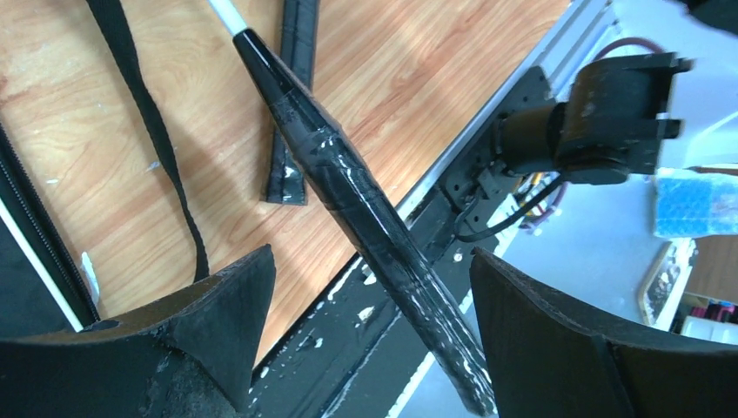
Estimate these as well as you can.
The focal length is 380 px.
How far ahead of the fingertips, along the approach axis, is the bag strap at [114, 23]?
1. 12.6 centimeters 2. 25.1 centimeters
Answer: 1.
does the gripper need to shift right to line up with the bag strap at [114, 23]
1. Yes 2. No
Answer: 2.
